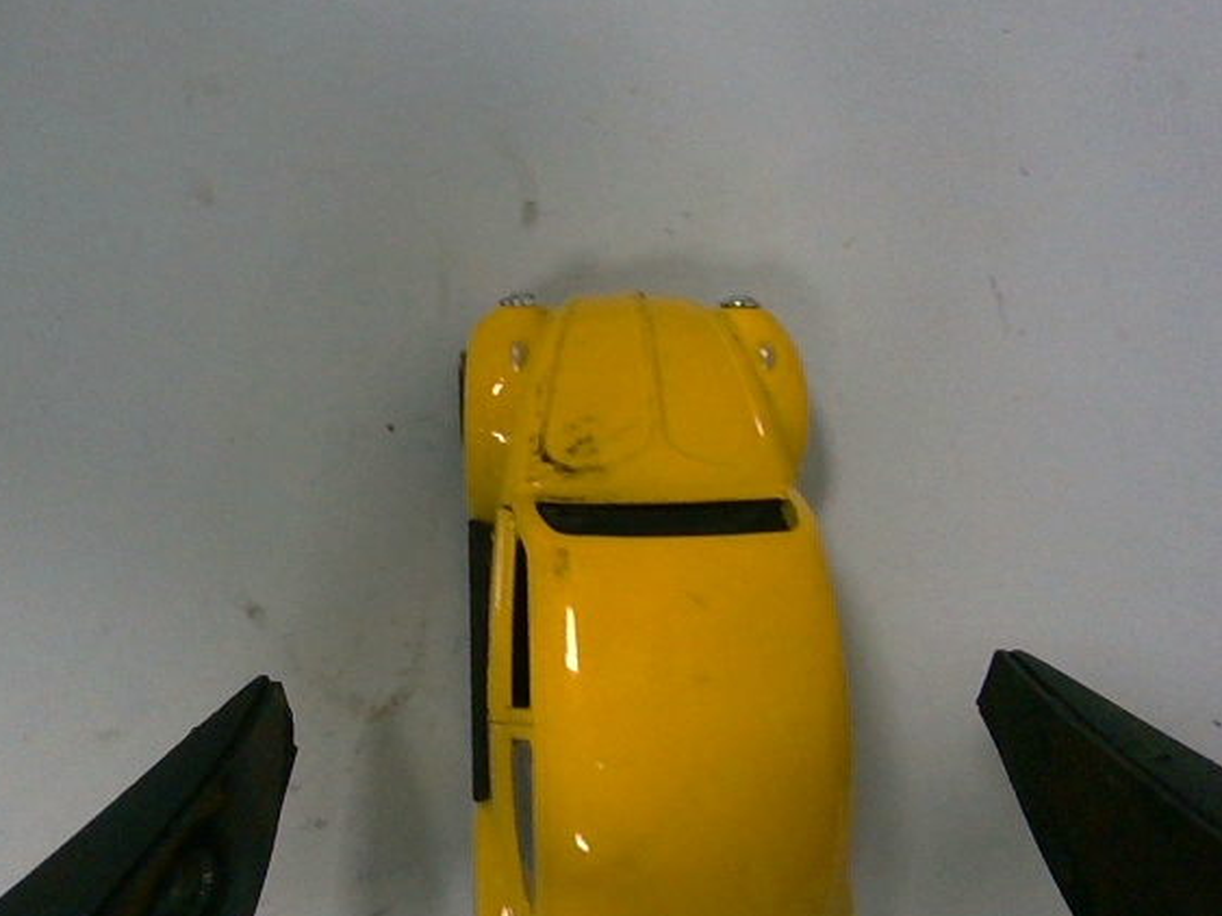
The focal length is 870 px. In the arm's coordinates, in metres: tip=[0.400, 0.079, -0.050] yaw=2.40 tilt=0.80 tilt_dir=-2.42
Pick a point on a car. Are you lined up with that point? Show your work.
Car: at (663, 734)
Where the gripper would land, going straight down: (598, 683)
Gap right in the picture: about 0.003 m
Gap up in the picture: about -0.005 m
Picture right, in the arm's axes = (cos(yaw), sin(yaw)) = (cos(2.40), sin(2.40)) = (-0.737, 0.675)
Picture up, in the arm's axes = (-sin(yaw), cos(yaw)) = (-0.675, -0.737)
Move = gap right * picture right + gap up * picture up = 0.003 * (-0.737, 0.675) + (-0.005) * (-0.675, -0.737) = (0.001, 0.006) m
Target = tip + move = (0.400, 0.079) + (0.001, 0.006) = (0.401, 0.085) m
Distance to move = sqrt(0.001^2 + 0.006^2) = 0.006 m
Lined up (within 0.02 m)? 0.006 < 0.02, so yes
